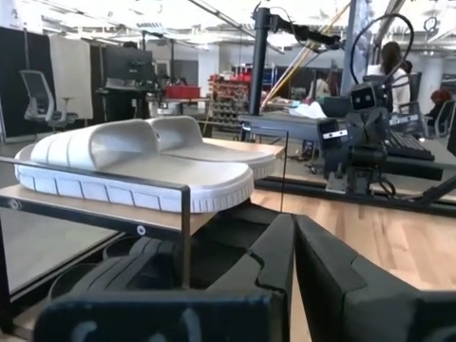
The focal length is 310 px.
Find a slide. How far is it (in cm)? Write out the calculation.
Location: (112, 147)
Edges: (26, 146), (253, 180)
Size in pixels = sqrt((253 - 26)^2 + (180 - 146)^2) = 230 px
True size ≈ 22.7 cm
Depth = focal length * true size / size in pixels = 310 * 22.7 / 230 = 30.6 cm
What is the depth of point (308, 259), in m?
0.082
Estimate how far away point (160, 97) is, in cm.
400.0
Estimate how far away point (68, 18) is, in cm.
409.0
